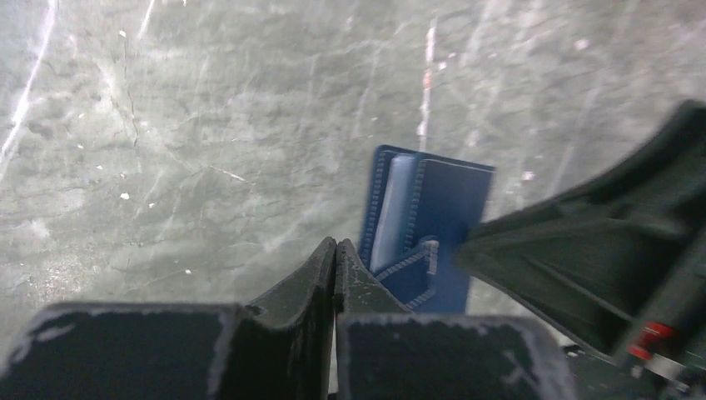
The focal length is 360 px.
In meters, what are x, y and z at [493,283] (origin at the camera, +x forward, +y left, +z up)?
(0.183, -0.072, -0.042)

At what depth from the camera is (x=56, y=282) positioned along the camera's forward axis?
0.154 meters

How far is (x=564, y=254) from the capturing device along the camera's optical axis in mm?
156

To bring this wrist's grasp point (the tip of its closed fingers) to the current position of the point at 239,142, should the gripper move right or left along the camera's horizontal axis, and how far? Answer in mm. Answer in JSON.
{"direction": "left", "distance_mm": 48}

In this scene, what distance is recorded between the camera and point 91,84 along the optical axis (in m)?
0.147

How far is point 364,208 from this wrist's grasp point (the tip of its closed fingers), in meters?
0.055

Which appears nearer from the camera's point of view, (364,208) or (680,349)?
(680,349)

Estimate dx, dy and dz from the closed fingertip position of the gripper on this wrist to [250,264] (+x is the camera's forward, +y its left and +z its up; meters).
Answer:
(0.034, 0.046, -0.014)

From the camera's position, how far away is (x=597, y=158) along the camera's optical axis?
0.860 ft

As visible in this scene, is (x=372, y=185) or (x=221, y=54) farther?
(x=372, y=185)

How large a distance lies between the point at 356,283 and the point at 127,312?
0.065 m

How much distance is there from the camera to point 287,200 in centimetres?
18.5

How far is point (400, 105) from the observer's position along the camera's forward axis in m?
0.199

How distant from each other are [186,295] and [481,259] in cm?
14.8

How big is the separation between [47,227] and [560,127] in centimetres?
29.4

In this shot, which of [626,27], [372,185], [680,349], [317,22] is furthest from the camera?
[626,27]

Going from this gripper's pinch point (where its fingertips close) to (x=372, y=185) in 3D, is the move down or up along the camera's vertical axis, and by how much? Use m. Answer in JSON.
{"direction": "up", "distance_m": 0.027}

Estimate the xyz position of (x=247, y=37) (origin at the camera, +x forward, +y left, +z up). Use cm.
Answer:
(16.5, 4.8, 7.6)

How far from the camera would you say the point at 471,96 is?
0.214 meters

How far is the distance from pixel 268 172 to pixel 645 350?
180 millimetres

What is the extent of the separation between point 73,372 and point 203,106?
5.98 inches

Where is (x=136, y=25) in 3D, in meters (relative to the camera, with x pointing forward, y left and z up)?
(0.149, 0.090, 0.074)

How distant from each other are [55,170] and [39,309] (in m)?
0.061

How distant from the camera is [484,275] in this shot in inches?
7.25

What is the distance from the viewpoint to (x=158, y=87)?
0.511 ft

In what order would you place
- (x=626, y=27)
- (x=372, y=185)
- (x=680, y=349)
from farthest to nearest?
(x=626, y=27), (x=372, y=185), (x=680, y=349)
